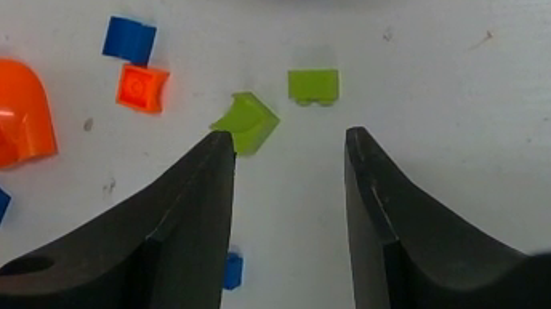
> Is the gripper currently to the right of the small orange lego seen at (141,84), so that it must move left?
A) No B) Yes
B)
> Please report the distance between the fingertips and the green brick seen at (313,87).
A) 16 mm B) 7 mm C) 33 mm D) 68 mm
D)
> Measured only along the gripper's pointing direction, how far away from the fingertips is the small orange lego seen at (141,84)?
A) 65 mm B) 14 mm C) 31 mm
A)
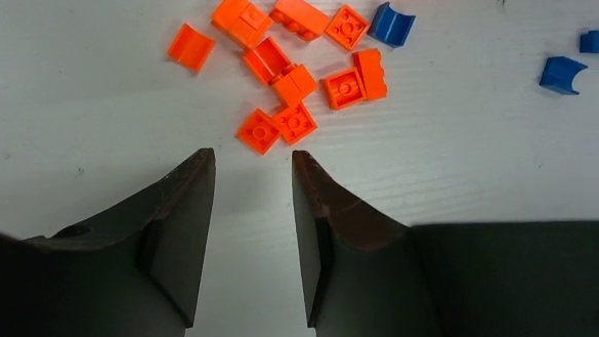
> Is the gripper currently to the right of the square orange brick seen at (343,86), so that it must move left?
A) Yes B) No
B)
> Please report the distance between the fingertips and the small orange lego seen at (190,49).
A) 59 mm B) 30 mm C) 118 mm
A)
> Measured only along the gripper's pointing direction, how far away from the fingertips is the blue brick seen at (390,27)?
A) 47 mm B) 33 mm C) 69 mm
C)
